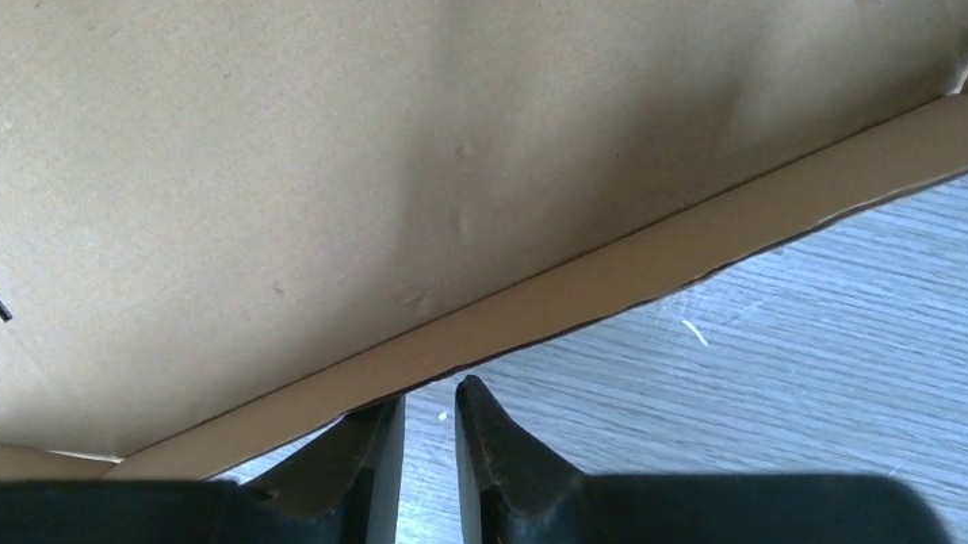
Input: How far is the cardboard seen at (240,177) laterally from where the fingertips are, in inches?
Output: 2.0in left to line up with the cardboard seen at (240,177).
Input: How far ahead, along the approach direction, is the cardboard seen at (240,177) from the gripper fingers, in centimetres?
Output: 5.1cm or so.
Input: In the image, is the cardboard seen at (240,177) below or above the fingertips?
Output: The cardboard seen at (240,177) appears above the fingertips in the image.
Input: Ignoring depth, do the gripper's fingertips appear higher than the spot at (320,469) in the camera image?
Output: Yes.
